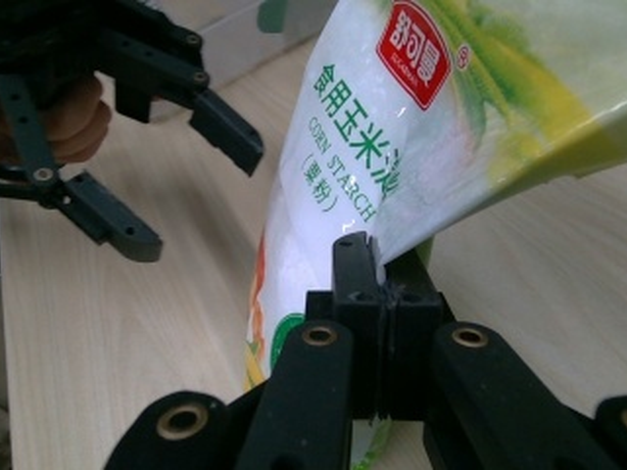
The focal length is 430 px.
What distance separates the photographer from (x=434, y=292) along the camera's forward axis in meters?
0.079

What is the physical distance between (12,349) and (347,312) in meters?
0.248

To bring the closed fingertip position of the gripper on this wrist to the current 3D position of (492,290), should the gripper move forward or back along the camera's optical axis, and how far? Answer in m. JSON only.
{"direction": "forward", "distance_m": 0.085}

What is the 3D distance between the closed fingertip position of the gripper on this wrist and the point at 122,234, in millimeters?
93

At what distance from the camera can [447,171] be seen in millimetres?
81

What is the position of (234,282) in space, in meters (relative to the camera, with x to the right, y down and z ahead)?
(-0.044, 0.027, 0.237)

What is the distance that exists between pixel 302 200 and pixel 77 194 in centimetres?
8.3

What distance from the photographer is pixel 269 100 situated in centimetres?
33.6

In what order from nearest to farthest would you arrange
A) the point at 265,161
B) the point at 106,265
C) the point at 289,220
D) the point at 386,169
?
1. the point at 386,169
2. the point at 289,220
3. the point at 106,265
4. the point at 265,161

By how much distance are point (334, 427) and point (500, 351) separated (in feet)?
0.101

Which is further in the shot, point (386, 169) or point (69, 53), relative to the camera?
point (69, 53)

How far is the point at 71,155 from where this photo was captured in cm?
23.6

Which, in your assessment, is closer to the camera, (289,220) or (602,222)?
(289,220)

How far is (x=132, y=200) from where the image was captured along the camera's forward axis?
0.988ft

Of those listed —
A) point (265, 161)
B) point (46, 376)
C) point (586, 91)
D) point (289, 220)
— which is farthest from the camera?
point (265, 161)

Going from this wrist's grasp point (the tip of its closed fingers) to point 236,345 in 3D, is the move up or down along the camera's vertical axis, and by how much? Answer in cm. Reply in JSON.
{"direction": "down", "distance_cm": 4.7}

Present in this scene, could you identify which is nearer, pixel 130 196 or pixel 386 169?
pixel 386 169

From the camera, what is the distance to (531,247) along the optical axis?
0.205 metres

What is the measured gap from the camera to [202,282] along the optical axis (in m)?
0.243

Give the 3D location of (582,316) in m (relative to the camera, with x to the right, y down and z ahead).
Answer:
(0.117, 0.035, 0.180)

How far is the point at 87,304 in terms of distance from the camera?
0.254m

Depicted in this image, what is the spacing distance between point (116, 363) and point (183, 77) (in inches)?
5.85

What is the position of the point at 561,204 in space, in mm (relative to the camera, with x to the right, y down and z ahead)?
(128, -16, 215)

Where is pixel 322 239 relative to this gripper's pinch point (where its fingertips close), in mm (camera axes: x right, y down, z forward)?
(-10, -7, 17)

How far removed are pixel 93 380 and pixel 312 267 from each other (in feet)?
0.522

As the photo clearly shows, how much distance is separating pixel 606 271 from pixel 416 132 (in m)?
0.152

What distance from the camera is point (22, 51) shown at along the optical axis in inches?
6.65
